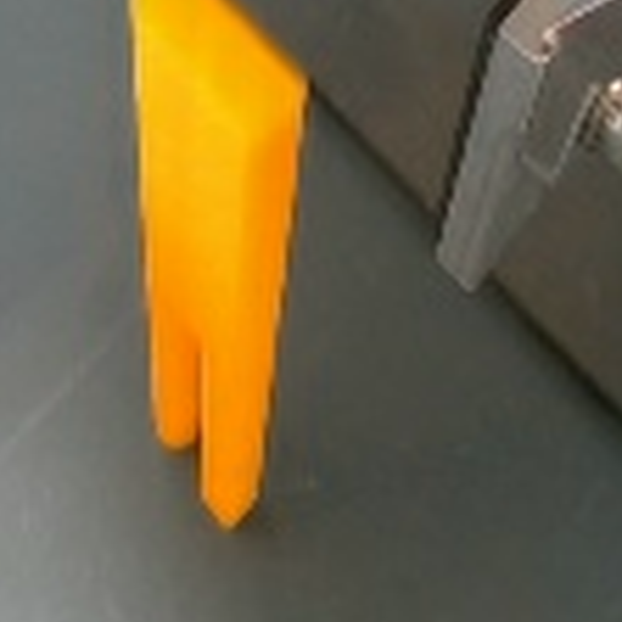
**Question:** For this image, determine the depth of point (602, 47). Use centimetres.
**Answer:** I'd say 11.4 cm.

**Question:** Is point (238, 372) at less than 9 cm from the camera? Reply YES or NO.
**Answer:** NO

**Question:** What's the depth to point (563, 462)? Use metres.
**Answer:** Estimated at 0.308 m.

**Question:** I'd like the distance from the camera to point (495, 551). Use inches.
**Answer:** It's roughly 11.6 in from the lens.

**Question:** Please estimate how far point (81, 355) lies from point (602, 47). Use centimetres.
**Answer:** Somewhere around 22.5 cm.

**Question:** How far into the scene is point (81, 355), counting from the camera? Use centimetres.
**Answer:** About 30.2 cm.

